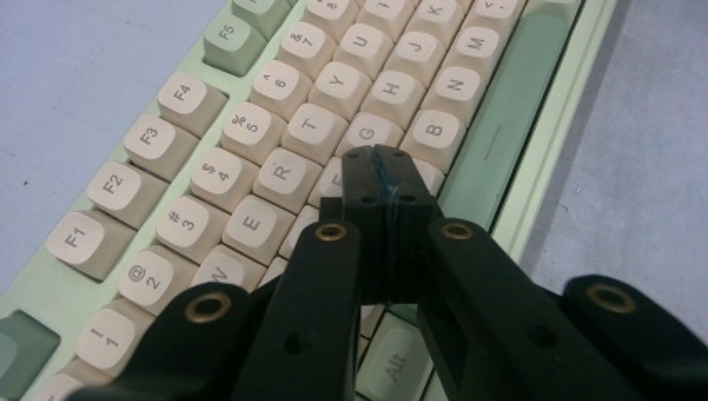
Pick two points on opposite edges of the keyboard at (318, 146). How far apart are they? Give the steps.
Physical size ≈ 18.6 cm
Opposite edges: (55, 227), (592, 63)
Size in the image = √((592 − 55)² + (227 − 63)²) = 561 px
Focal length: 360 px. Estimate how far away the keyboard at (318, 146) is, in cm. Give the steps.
Depth = focal length × physical size / size in the image = 360 × 18.6 / 561 = 11.9 cm
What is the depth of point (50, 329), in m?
0.11
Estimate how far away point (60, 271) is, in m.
0.12
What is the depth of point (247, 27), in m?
0.13
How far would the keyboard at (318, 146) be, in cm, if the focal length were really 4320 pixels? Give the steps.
Depth = focal length × physical size / size in the image = 4320 × 18.6 / 561 = 143.2 cm
